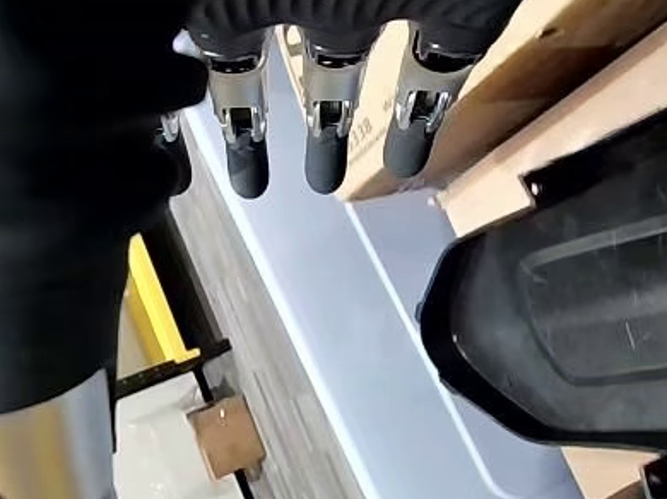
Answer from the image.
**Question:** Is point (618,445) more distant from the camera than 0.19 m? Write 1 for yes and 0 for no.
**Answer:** 1

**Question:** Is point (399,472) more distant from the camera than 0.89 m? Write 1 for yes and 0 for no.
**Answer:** 0

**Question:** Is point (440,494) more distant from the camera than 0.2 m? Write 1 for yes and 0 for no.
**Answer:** 1

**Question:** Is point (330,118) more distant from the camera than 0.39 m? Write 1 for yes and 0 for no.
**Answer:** 0

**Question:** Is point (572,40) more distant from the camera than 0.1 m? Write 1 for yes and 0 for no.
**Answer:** 1

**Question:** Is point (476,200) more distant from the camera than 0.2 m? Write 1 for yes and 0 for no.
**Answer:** 1

